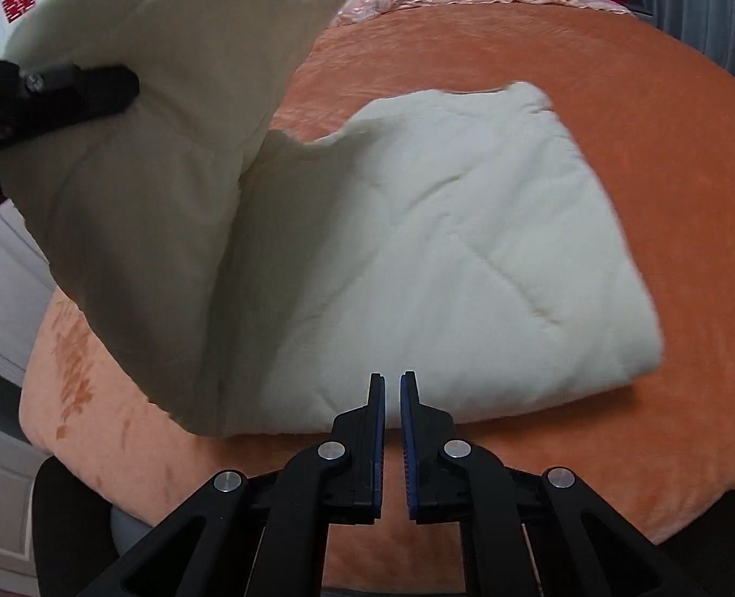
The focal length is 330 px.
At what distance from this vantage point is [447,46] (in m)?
0.52

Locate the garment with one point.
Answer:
(443, 263)

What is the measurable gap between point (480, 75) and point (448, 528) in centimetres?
54.4

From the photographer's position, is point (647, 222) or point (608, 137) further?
point (608, 137)

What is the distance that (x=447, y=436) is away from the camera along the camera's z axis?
8.3 cm

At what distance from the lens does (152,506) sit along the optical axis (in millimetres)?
183

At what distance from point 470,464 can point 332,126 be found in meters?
0.44

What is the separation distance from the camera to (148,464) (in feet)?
0.67

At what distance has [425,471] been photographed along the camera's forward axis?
71mm

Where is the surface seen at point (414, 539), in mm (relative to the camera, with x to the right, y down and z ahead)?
(22, 128, 143)

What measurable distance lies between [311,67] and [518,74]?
0.48m

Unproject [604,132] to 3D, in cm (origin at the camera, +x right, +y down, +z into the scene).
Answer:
(26.1, -18.9, 27.0)

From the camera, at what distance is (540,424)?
6.15 inches

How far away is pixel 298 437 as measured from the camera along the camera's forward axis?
0.19 meters

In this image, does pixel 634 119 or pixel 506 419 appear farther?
pixel 634 119

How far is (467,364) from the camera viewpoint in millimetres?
141

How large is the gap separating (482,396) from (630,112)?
0.43m

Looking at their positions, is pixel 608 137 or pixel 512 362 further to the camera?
pixel 608 137
